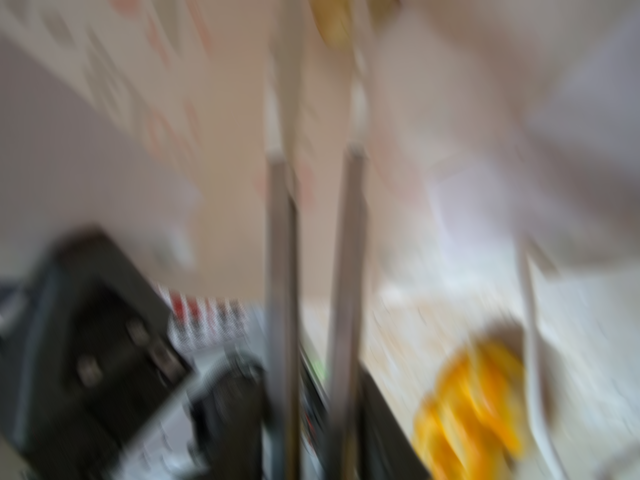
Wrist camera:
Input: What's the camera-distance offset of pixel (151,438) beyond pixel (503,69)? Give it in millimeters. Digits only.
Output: 177
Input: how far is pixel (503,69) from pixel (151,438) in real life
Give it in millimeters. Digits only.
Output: 451
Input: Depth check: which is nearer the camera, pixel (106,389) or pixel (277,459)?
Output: pixel (277,459)
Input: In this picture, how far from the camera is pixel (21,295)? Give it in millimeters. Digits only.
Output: 75
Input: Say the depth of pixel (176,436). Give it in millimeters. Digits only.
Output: 308
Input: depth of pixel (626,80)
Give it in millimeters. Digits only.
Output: 103
